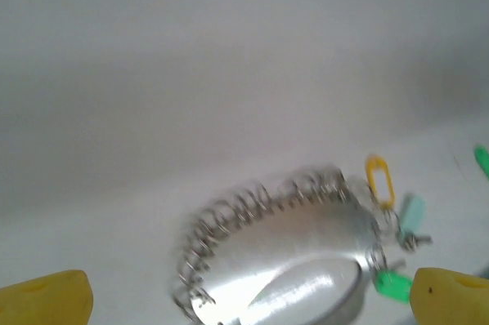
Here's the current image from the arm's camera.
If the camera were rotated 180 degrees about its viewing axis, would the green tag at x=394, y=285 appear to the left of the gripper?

Yes.

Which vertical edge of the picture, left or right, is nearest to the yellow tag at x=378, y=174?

Right.

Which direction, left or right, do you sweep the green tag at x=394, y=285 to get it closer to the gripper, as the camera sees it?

Left.

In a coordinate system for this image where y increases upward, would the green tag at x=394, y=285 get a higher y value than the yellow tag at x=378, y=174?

No.

